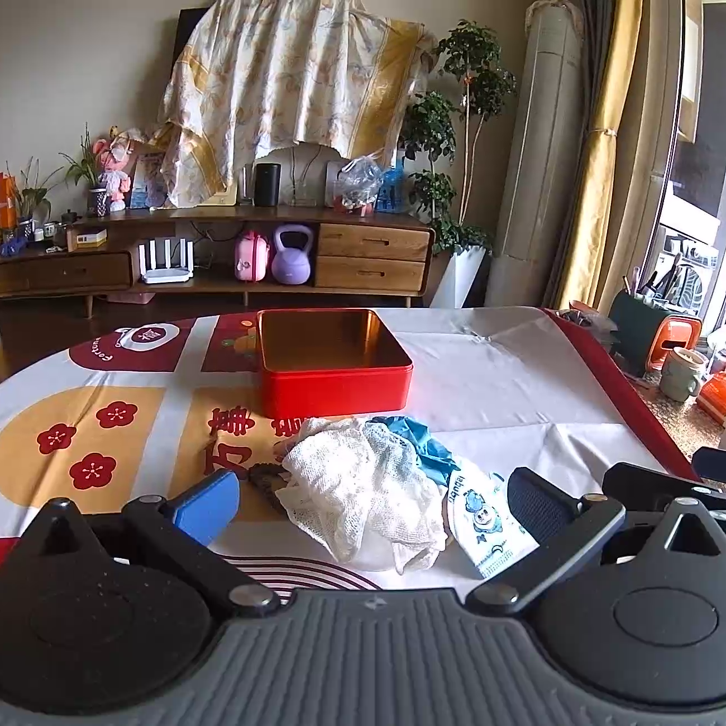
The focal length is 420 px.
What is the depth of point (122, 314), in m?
1.688
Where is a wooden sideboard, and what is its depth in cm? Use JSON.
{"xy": [379, 253], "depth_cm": 177.4}
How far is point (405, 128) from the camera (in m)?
1.658
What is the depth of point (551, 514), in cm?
10.9
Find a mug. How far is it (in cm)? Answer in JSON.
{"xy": [683, 366], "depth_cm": 61.1}
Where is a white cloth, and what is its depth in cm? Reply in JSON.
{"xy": [361, 495], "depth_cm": 29.0}
